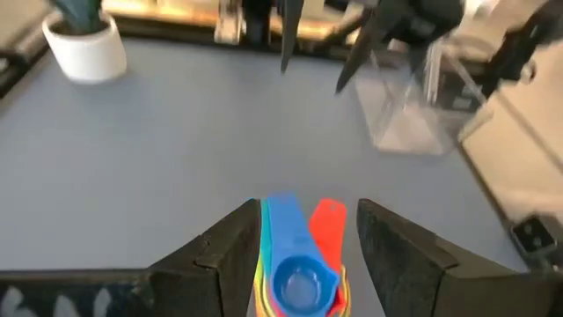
How far from the camera would you say the cups at x=298, y=265 is? In meters, please. 0.245 metres
How far from the camera would you say the spot at pixel x=259, y=98 is? In meters, please. 0.493 metres
How far from the camera would you say the spot at pixel x=315, y=191 is? In meters, please. 0.382 metres
How far from the camera would you say the spot at pixel x=186, y=29 is? In meters, please. 0.583 metres
How far from the camera would you say the spot at pixel x=75, y=73 is? In meters, please. 0.442 metres
How far from the camera would you say the spot at pixel x=383, y=263 is? In meters, please. 0.084 metres
Which is farther out, the spot at pixel x=93, y=58 or the spot at pixel x=545, y=37? the spot at pixel x=545, y=37
